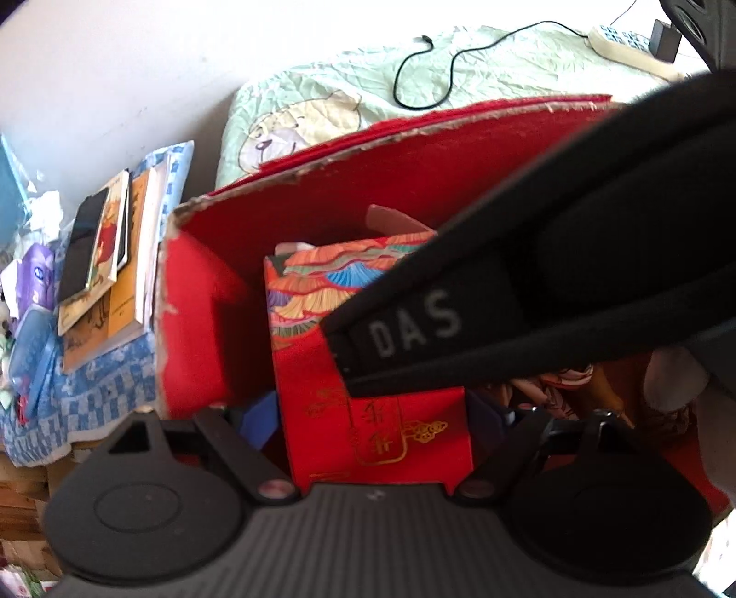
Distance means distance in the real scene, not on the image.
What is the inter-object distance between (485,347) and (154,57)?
1.937 ft

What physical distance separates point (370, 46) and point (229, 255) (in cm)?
42.9

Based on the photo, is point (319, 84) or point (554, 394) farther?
point (319, 84)

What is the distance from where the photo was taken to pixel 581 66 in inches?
12.80

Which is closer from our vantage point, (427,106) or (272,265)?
(272,265)

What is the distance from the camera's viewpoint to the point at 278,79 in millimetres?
409

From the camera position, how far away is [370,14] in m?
0.367

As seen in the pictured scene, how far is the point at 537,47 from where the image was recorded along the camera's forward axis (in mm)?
353

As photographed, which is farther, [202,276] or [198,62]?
[198,62]

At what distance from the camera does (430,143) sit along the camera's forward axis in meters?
0.139

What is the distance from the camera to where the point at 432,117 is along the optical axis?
0.133 m

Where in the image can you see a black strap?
(529, 285)

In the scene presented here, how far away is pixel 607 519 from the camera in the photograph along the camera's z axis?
4.2 cm

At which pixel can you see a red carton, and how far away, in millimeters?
(322, 425), 127 millimeters

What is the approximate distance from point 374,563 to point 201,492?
3.6 centimetres

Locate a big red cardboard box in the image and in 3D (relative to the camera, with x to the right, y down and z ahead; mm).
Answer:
(193, 322), at (-84, 8, 139)

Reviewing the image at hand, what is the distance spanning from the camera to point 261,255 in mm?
188

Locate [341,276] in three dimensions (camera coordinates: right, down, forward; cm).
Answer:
(-1.6, -1.2, 14.2)

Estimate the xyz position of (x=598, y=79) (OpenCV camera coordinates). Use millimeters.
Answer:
(296, -304, 311)

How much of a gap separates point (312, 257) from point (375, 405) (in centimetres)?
6.7
